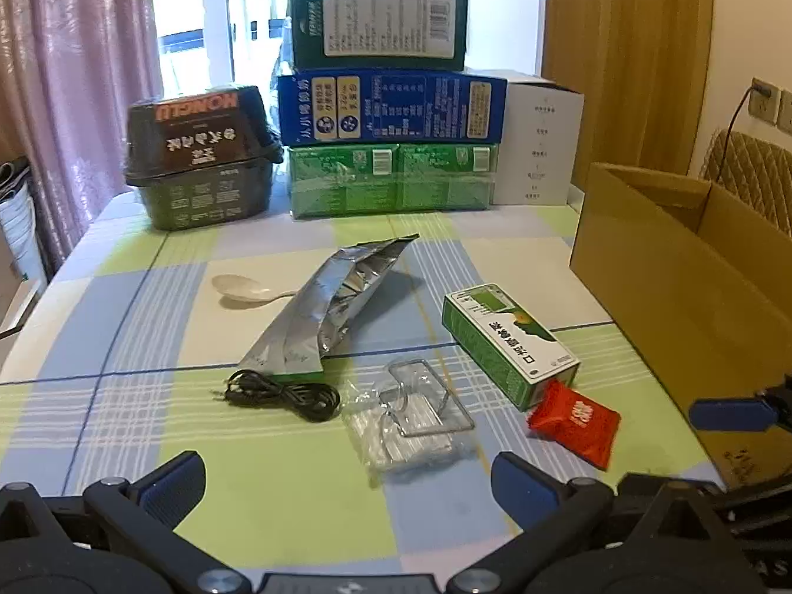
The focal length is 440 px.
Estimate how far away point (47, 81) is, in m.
1.004
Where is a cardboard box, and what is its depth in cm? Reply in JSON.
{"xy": [716, 298], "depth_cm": 23.7}
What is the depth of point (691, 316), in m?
0.269
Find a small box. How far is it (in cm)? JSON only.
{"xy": [350, 19], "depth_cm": 38.6}
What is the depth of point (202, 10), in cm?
117.5
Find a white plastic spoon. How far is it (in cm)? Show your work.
Position in the image: (238, 287)
Edge pixels: (211, 280), (278, 298)
Apparent size = sqrt((278 - 211)**2 + (298 - 280)**2) = 69 px
Real size ~ 6.6 cm
Depth = focal length * real size / apparent size = 440 * 6.6 / 69 = 42.1 cm
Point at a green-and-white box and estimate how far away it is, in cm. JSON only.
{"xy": [503, 338], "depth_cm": 32.0}
